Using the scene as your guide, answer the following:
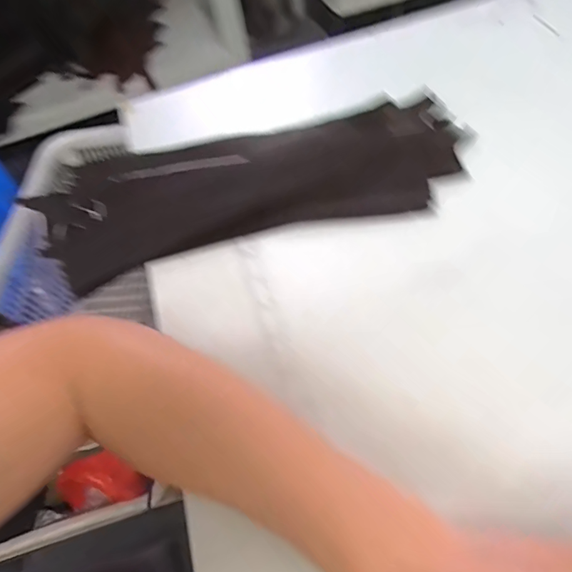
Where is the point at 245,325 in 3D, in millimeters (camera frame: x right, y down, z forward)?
(-28, 27, 305)

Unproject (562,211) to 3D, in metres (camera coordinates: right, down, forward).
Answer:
(0.212, -0.057, 0.342)

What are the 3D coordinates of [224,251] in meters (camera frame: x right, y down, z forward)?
(-0.047, -0.027, 0.343)

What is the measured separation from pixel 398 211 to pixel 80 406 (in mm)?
255

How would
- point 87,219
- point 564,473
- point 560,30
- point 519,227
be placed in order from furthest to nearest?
1. point 560,30
2. point 87,219
3. point 519,227
4. point 564,473

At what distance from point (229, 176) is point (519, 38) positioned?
357 mm

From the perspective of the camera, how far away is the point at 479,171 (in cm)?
36.3

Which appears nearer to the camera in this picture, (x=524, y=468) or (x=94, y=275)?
(x=524, y=468)

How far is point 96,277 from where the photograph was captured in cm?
35.3

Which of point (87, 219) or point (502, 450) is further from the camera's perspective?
point (87, 219)

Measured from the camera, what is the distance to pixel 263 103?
499 mm

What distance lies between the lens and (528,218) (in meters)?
0.340

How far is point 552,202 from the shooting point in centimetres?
34.7

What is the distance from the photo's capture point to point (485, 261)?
1.045 ft

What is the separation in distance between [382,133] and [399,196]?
61 mm

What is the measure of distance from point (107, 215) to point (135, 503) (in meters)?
0.637

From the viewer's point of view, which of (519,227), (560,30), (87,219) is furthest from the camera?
(560,30)

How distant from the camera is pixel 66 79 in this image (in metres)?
1.547

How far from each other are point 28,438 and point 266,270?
184 millimetres

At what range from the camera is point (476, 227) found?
1.099 ft

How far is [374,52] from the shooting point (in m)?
0.494

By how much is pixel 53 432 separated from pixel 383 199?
0.267 metres

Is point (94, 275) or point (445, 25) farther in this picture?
point (445, 25)
